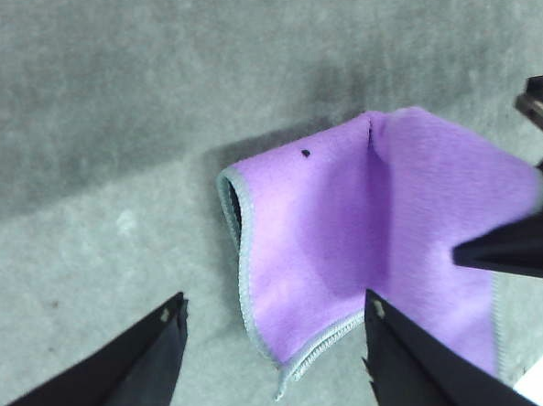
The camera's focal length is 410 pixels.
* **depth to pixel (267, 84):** 21.4 cm
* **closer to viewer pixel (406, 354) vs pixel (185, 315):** pixel (406, 354)
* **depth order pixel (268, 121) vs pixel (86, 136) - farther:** pixel (268, 121)
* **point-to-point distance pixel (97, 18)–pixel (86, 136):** 4.8 cm
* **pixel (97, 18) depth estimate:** 17.0 cm
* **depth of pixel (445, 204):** 18.1 cm
